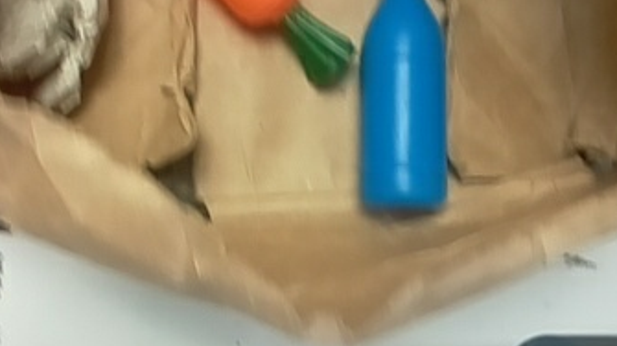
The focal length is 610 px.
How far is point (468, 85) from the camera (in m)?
0.240
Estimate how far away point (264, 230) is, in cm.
23.8
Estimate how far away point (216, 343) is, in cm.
24.2
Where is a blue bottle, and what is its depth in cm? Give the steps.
Location: (406, 72)
Opposite edges: (361, 71), (444, 71)
Size in the image = 444 - 361 = 83 px
Actual size: about 3.1 cm
Distance = focal length * actual size / size in the image = 610 * 3.1 / 83 = 22.8 cm
